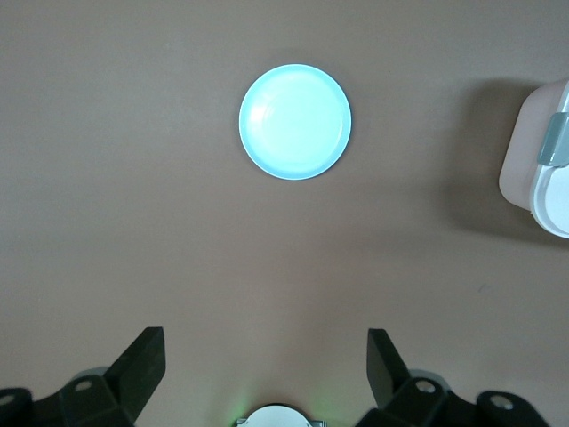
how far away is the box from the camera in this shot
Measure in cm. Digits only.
43
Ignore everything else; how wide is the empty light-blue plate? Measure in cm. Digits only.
18
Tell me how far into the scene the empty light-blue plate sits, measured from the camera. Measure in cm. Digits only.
58
